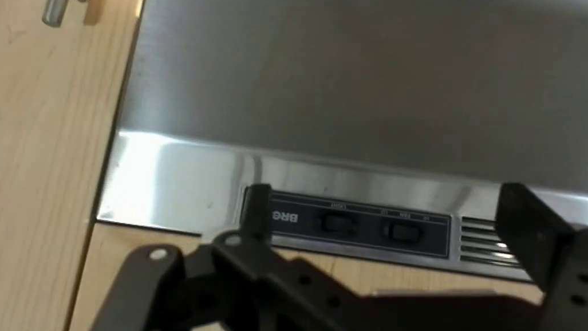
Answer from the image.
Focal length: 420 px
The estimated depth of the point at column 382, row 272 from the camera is 28 centimeters.
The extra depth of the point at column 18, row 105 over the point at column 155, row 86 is 6 centimeters.
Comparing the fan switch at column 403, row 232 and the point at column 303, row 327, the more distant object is the fan switch at column 403, row 232.
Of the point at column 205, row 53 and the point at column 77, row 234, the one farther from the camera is the point at column 77, row 234.
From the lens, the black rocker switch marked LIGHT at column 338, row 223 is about 29 centimeters away.
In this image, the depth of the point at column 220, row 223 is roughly 29 centimeters.
